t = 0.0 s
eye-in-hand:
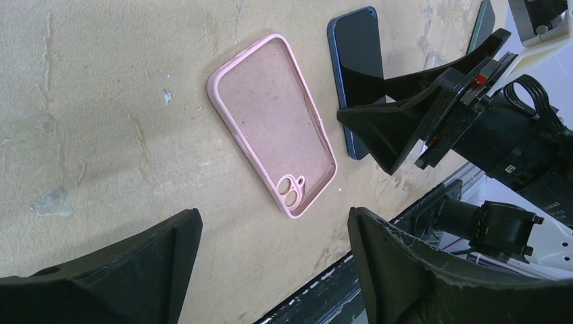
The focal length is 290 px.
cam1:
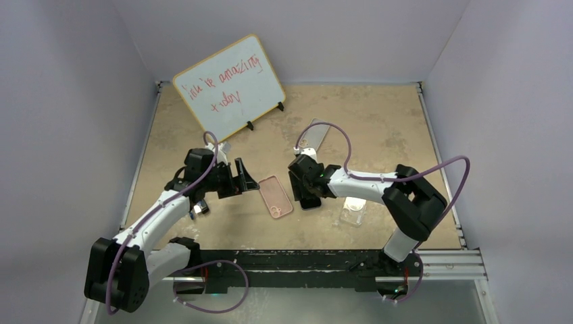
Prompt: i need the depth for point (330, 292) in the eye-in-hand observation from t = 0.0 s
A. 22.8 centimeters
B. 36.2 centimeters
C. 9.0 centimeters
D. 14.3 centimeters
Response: B

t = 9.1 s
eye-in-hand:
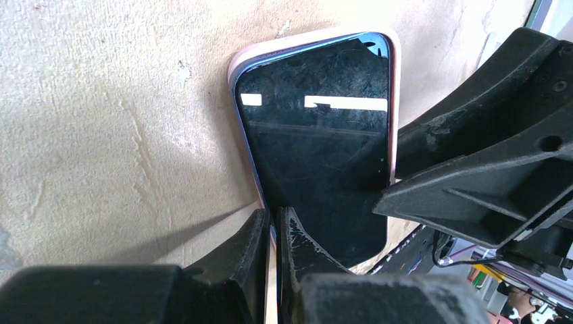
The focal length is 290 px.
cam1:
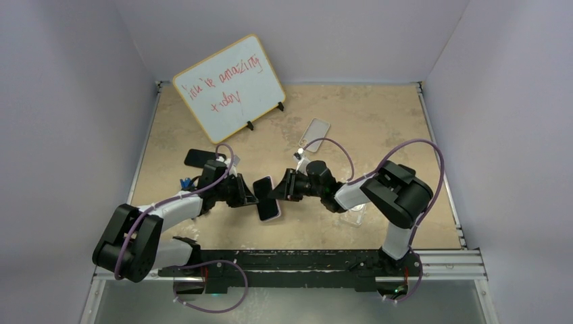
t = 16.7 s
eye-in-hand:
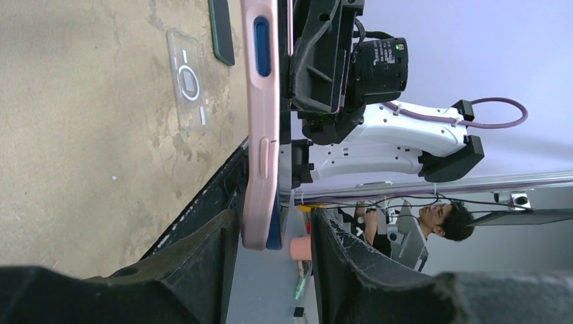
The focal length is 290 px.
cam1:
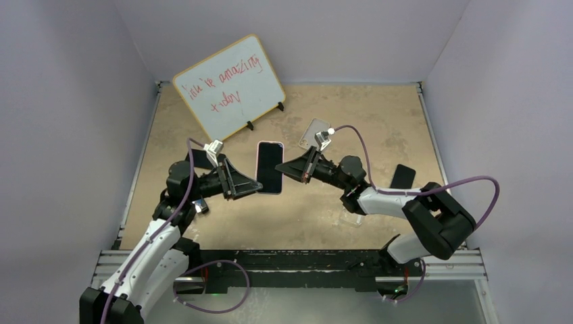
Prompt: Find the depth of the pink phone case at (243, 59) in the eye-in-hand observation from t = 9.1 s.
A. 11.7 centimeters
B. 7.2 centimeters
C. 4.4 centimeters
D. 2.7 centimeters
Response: A

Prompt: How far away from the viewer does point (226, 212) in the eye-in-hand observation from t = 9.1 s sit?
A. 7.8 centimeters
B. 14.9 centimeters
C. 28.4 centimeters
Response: B

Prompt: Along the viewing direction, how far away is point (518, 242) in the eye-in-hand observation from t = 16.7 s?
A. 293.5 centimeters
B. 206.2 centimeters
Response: A

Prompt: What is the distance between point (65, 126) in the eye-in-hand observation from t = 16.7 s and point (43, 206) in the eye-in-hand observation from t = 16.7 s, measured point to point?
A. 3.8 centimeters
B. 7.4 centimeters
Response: B

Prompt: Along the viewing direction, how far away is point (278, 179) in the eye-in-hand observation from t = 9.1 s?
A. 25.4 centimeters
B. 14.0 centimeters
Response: B

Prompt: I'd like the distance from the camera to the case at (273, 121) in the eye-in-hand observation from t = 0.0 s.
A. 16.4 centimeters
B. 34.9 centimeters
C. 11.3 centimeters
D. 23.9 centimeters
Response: D

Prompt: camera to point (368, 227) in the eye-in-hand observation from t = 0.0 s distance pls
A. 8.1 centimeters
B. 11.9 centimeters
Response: B

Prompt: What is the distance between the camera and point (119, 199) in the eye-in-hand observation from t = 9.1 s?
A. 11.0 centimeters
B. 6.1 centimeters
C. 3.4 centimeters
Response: A

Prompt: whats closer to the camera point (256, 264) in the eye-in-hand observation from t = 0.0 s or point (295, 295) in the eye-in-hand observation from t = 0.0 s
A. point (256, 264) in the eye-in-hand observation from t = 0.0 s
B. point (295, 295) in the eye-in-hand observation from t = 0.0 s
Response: A

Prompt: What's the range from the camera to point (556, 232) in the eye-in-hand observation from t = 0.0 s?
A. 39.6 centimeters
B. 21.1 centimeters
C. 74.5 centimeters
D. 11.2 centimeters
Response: A

